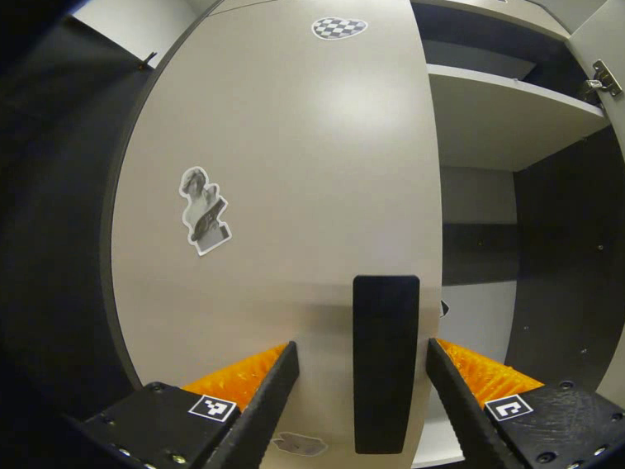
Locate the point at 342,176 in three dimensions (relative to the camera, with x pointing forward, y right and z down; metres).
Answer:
(0.147, 0.016, -0.038)

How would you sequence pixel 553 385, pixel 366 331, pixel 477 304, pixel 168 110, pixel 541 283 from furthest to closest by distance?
1. pixel 477 304
2. pixel 541 283
3. pixel 168 110
4. pixel 366 331
5. pixel 553 385

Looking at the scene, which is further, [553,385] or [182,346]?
[182,346]

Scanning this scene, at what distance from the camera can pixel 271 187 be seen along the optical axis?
15.4 centimetres

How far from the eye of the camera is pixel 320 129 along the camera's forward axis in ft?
0.50

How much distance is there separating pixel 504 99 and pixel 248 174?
0.23 metres

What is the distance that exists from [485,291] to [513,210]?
0.18 metres

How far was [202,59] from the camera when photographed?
17.8 cm

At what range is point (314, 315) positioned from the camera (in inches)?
5.74

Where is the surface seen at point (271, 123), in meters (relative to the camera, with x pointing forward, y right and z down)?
(0.158, -0.030, -0.081)

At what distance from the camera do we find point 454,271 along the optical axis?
0.40m

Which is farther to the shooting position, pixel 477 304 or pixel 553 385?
pixel 477 304

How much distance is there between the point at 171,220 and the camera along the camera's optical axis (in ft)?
0.54

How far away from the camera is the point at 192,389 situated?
0.281 feet

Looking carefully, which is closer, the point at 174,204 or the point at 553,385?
the point at 553,385

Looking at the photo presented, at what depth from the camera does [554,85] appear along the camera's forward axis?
189 mm

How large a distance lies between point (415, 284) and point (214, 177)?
139mm

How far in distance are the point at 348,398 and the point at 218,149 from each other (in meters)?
0.20

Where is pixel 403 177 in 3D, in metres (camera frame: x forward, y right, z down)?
(0.141, 0.051, -0.037)

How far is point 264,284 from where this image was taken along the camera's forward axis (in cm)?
15.2

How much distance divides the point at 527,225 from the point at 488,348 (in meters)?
0.28

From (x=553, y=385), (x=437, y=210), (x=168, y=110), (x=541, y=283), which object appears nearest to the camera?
(x=553, y=385)

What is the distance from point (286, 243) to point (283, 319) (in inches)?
1.98
